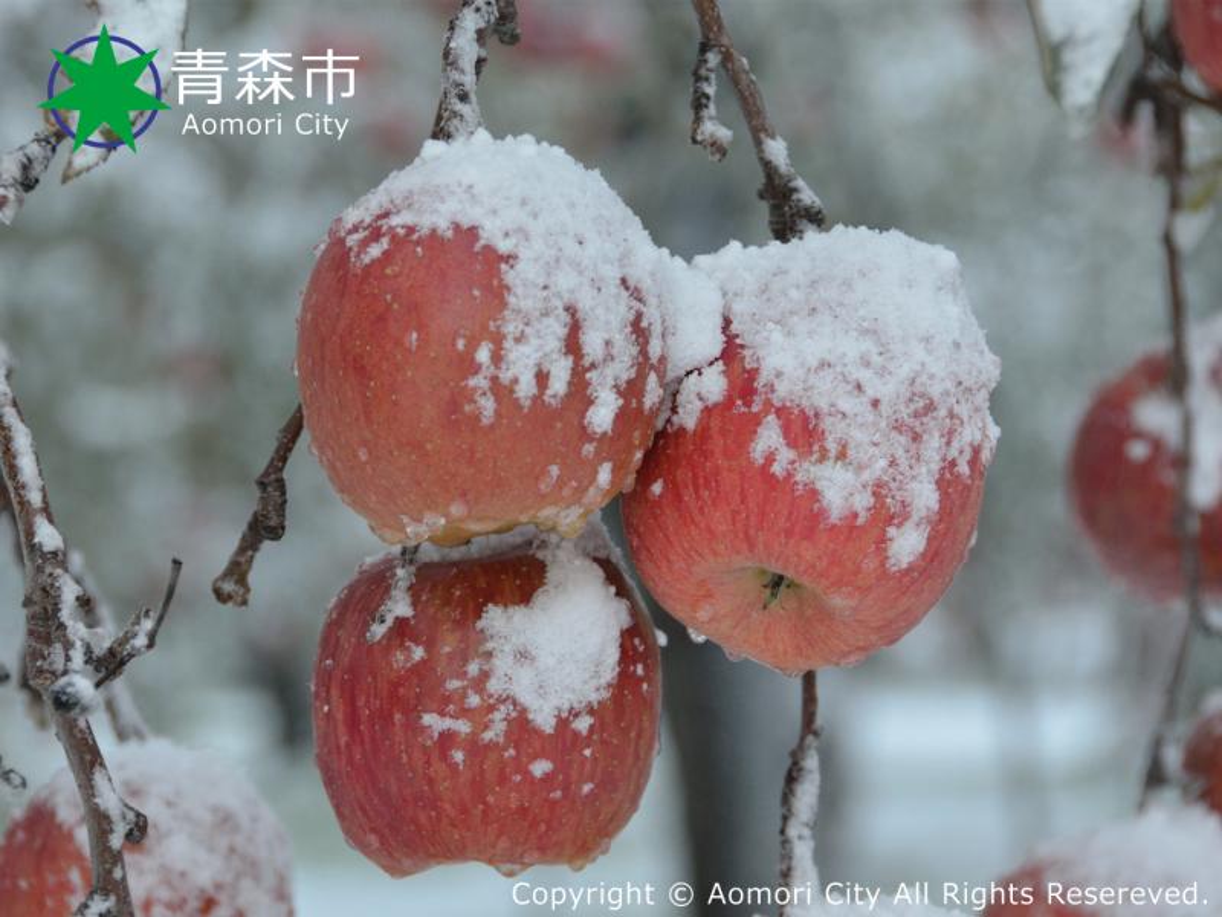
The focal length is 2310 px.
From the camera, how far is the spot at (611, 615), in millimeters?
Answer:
Around 531 mm
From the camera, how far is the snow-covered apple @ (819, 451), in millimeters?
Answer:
Around 509 mm
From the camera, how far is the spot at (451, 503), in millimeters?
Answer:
Around 501 mm
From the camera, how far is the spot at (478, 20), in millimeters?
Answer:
Around 518 mm
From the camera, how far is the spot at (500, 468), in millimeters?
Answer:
Around 497 mm
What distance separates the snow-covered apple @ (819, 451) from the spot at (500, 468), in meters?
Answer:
Around 0.071 m
